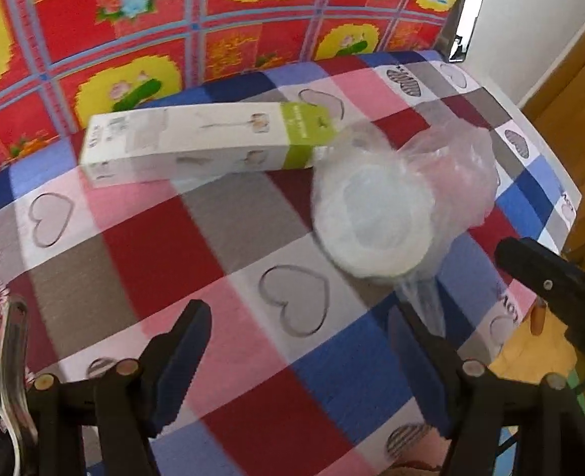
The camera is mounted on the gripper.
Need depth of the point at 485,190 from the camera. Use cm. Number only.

21.2

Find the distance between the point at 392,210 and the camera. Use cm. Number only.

24.0

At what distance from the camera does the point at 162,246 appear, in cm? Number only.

22.2

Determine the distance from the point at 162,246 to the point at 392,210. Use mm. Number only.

183

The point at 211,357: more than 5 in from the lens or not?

yes

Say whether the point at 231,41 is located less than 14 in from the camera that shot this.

yes

